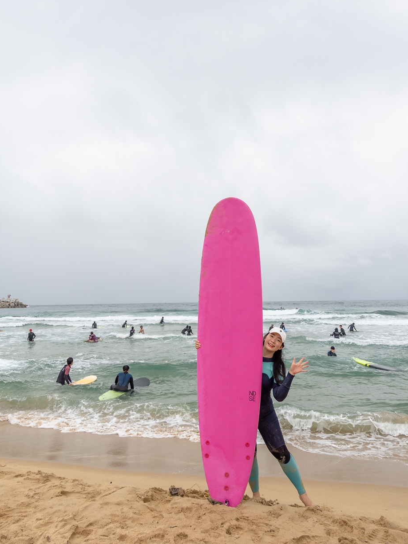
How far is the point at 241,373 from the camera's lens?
10.5ft

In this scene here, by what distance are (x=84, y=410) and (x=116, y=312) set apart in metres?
48.9

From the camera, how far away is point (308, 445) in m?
5.09

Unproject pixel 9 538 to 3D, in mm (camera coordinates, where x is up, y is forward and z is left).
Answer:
(-2050, 2354, 1493)

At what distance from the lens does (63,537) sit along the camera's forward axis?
7.65 ft

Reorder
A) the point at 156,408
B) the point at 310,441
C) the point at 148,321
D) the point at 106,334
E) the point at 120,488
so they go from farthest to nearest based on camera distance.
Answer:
the point at 148,321, the point at 106,334, the point at 156,408, the point at 310,441, the point at 120,488

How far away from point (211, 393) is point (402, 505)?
2576 millimetres

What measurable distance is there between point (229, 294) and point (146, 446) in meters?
3.30

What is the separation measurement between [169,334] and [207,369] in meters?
19.6

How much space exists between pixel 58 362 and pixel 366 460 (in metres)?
11.7

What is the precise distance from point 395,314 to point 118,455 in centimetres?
4244

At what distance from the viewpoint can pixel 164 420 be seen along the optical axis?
6267mm

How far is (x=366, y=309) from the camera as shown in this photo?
50.4 meters

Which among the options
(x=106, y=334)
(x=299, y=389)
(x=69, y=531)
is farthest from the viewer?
(x=106, y=334)

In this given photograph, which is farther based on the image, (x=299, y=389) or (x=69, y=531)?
(x=299, y=389)

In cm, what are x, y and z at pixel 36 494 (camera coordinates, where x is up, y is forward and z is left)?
(-233, 321, 175)

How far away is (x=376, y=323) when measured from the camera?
30.1m

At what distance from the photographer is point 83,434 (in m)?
5.69

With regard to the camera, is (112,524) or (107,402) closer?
(112,524)

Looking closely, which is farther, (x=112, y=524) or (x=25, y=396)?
(x=25, y=396)

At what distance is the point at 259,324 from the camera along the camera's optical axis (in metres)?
3.37

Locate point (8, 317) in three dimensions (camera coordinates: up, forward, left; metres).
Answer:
(-6.76, 45.03, 28.46)

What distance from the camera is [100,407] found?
7197 millimetres
